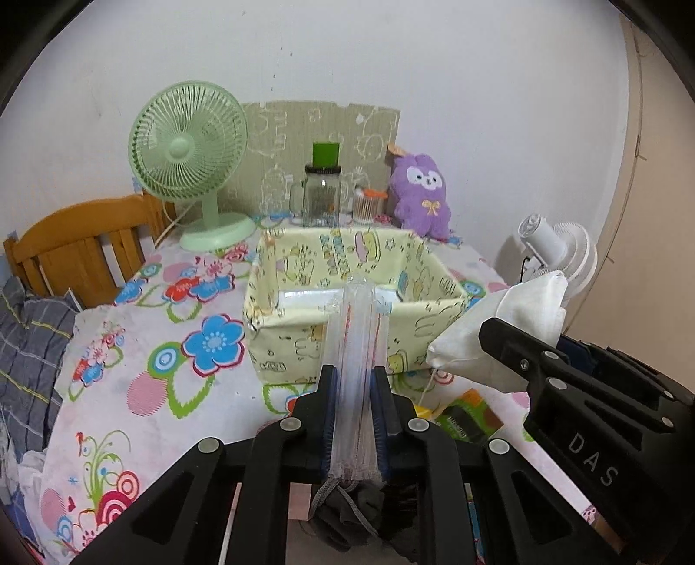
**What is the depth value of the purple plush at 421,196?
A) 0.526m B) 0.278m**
A)

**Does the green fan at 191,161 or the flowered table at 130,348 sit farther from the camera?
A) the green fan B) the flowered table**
A)

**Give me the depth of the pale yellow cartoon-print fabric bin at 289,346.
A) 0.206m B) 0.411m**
A)

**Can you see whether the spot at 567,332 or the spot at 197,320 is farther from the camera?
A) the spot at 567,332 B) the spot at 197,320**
A)

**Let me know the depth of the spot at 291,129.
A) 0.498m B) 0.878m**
A)

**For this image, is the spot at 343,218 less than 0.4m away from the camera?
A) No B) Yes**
A)

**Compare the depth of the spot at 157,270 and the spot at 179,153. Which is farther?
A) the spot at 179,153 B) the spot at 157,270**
B)

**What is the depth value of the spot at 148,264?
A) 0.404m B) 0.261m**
A)

